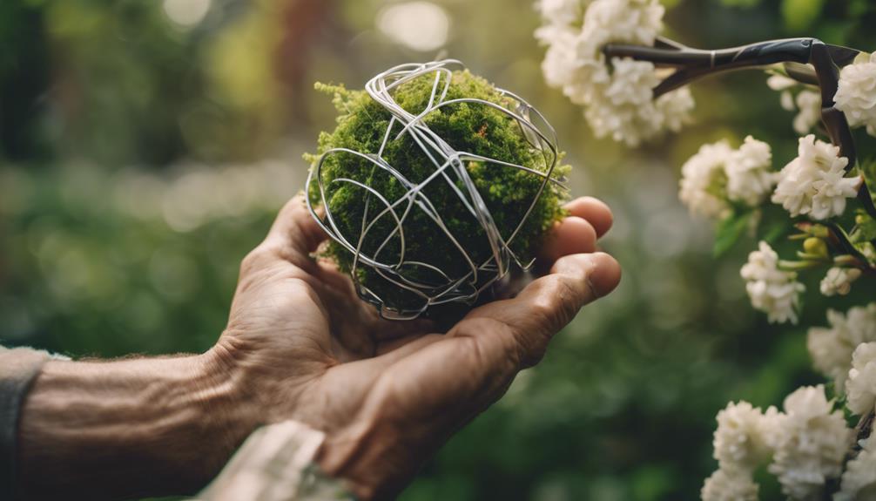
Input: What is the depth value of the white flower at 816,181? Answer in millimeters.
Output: About 310 mm
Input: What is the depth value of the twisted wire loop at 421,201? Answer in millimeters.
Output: About 330 mm
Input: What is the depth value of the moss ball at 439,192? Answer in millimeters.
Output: About 331 mm
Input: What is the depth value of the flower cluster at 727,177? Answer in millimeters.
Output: About 397 mm
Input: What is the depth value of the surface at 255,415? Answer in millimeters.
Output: About 360 mm
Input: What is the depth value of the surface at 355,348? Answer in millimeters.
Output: About 413 mm
